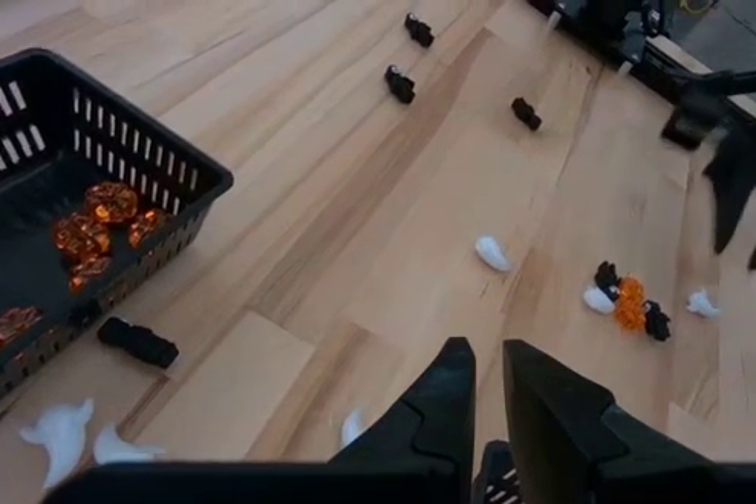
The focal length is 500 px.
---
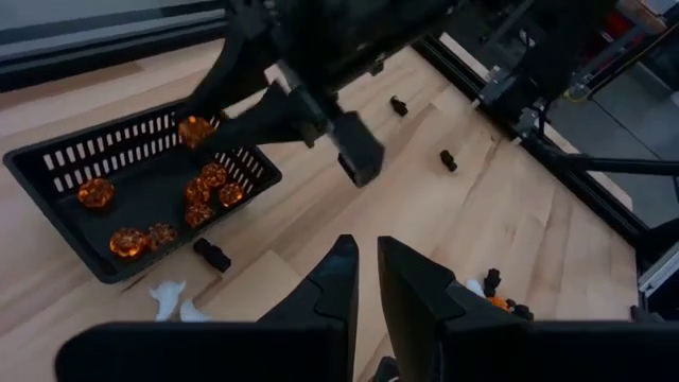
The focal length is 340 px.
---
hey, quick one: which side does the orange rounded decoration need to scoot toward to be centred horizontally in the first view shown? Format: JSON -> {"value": "right"}
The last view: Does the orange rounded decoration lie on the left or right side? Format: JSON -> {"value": "left"}
